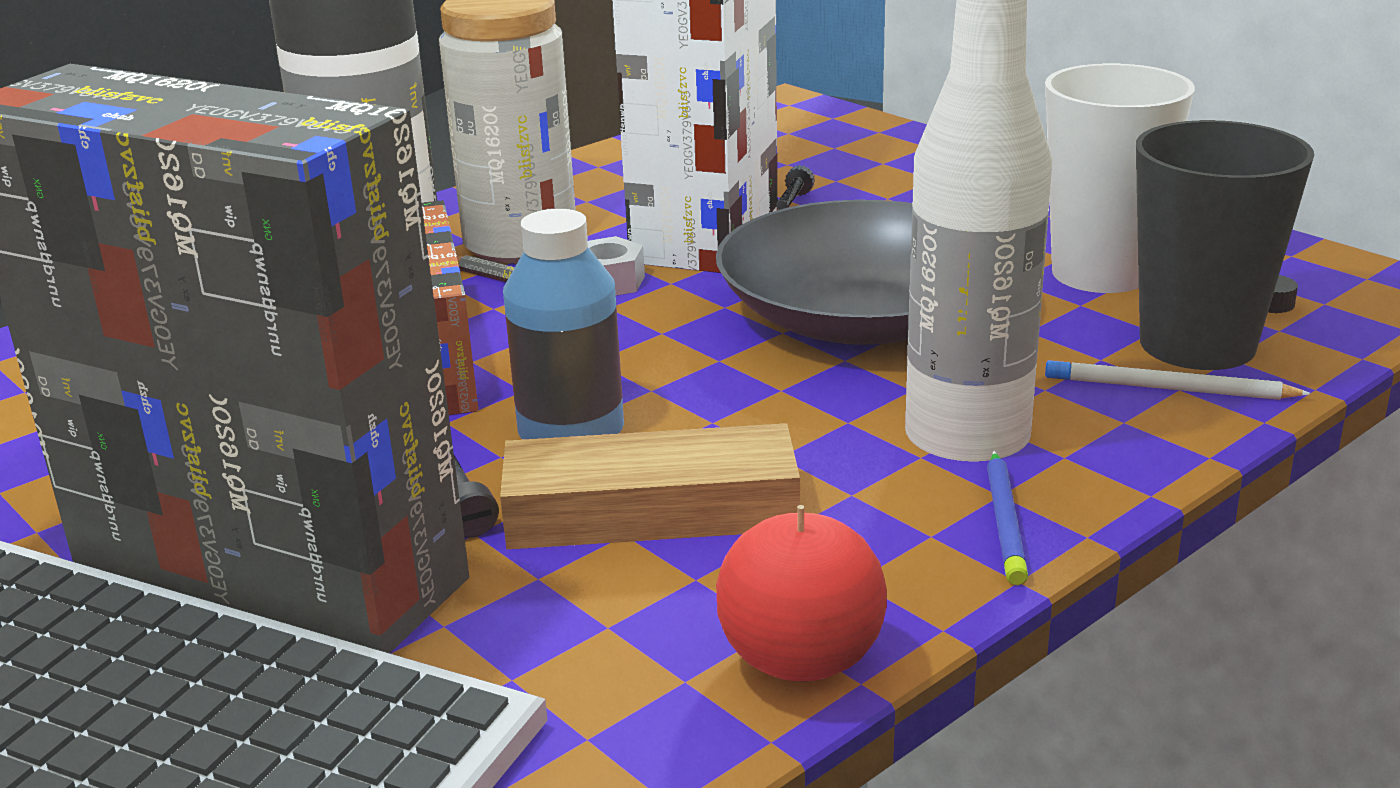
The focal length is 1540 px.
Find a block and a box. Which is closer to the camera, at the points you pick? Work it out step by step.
Block: pixel (646, 485), depth ~ 66.0 cm
Box: pixel (233, 345), depth ~ 56.1 cm
Compare the depths: 56.1 < 66.0
Answer: box
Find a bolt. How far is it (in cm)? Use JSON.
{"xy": [796, 185], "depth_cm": 100.7}
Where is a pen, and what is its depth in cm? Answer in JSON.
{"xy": [1171, 380], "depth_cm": 76.9}
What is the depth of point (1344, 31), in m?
1.016
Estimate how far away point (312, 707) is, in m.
0.554
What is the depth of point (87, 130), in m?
0.545
